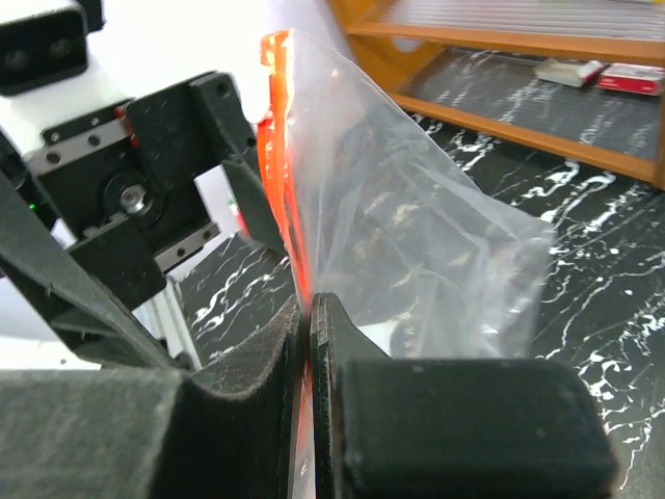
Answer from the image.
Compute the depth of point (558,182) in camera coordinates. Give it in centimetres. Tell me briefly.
In this image, the depth of point (558,182) is roughly 48.9cm.

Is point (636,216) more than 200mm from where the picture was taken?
yes

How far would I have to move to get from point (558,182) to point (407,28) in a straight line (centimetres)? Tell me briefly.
The distance of point (558,182) from point (407,28) is about 28.7cm.

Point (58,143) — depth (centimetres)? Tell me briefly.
The camera is separated from point (58,143) by 18.6cm.

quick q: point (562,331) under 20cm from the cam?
no

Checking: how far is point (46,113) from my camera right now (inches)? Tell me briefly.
The distance between the lens and point (46,113) is 7.4in.

